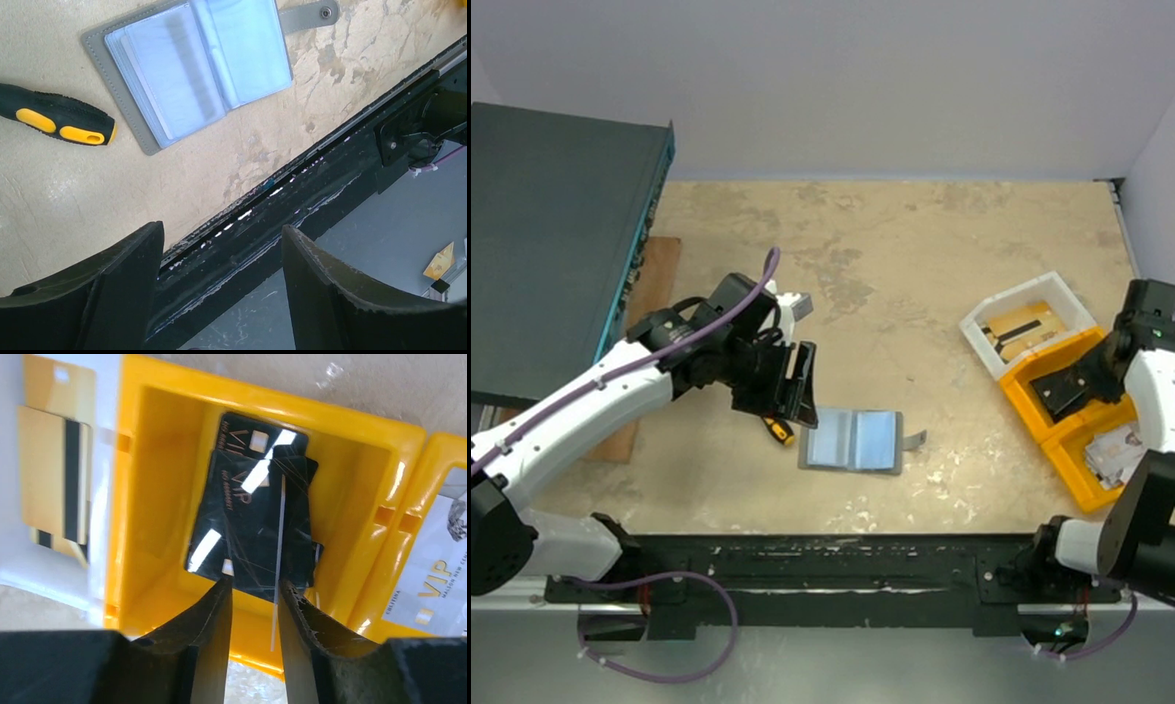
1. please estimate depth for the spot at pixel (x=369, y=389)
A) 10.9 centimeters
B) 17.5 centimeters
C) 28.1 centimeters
B
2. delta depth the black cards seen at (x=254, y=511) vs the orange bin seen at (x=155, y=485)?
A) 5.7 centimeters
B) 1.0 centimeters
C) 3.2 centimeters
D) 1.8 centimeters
C
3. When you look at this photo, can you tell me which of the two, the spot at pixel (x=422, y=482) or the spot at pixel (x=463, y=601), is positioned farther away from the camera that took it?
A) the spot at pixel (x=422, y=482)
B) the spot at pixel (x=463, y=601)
B
